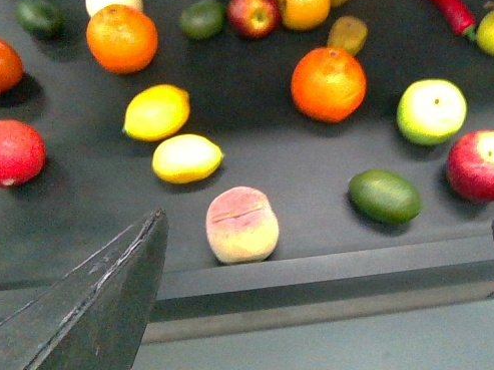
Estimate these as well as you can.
Prompt: Width across the green avocado, please. Tell me briefly.
Response: The real width of the green avocado is roughly 5.6cm.

Prompt: how long the green avocado in real life
Use a full sentence.
Response: From one end to the other, the green avocado is roughly 8.0cm.

Prompt: Nearer to camera: the red chilli, or the green avocado? Use a full sentence.
Response: Out of the red chilli and the green avocado, closest to the camera is the green avocado.

Prompt: Let me check the distance from the red chilli at [440, 3] to the green avocado at [385, 197]. Use a full sentence.
Response: The distance separating the red chilli and the green avocado is roughly 38.7cm.

